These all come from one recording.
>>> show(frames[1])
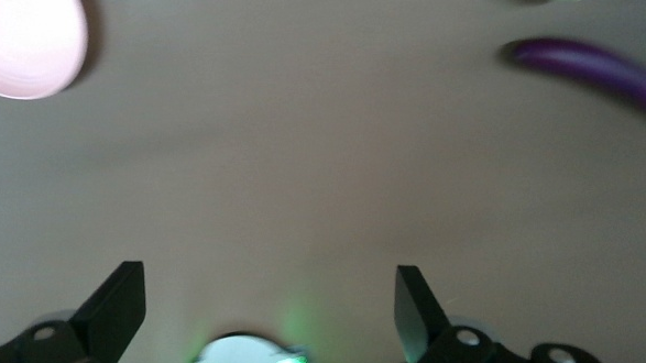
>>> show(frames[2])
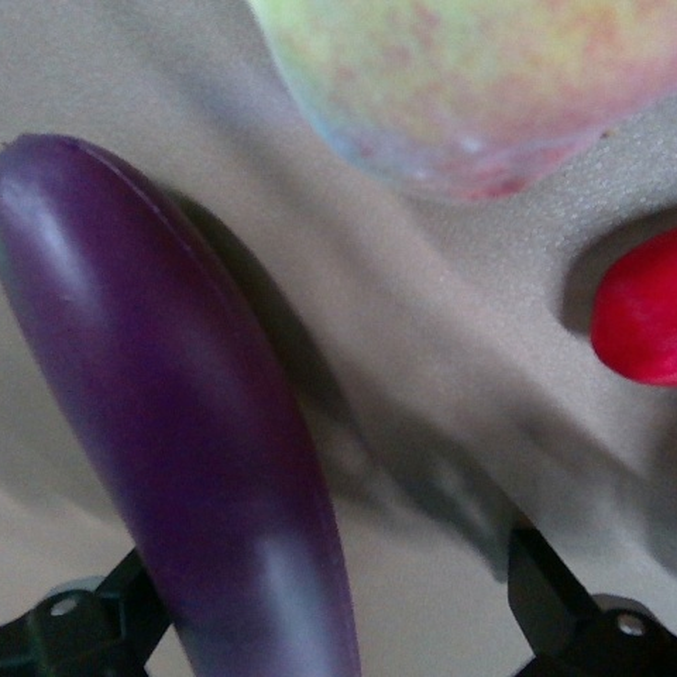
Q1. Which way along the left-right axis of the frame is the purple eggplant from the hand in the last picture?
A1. Left.

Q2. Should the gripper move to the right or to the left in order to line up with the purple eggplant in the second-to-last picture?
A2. Right.

